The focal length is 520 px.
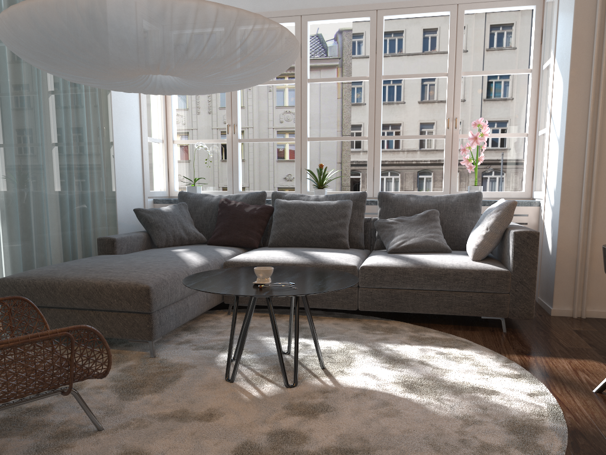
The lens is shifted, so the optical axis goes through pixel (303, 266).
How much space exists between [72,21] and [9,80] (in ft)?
4.89

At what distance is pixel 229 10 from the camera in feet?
7.03

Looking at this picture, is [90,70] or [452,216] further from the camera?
[452,216]

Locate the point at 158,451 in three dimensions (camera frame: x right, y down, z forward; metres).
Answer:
(-0.50, 0.63, 1.80)

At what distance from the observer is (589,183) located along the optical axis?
361 centimetres

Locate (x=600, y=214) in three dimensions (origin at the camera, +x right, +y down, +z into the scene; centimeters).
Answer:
(206, -36, 362)

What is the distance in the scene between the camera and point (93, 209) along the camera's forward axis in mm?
4121

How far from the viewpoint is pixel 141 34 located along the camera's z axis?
2113 mm

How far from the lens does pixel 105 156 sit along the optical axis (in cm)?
425

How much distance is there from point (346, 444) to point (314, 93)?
60917 millimetres

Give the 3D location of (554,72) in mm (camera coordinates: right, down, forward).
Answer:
(1897, -1462, 3942)

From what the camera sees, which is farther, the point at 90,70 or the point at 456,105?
the point at 456,105

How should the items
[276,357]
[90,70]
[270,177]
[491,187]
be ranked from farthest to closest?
[270,177], [491,187], [276,357], [90,70]

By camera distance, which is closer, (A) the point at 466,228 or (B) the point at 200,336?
(B) the point at 200,336

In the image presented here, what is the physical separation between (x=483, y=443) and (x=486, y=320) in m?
1.90

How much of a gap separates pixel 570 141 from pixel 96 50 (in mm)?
3043

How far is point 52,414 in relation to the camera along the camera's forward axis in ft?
6.86

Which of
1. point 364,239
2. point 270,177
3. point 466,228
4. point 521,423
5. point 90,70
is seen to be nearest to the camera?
point 521,423

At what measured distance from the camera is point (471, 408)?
2152mm

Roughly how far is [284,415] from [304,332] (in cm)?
123

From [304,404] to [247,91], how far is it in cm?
6344

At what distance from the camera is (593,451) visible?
1817mm

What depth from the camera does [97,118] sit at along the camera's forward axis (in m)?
4.13
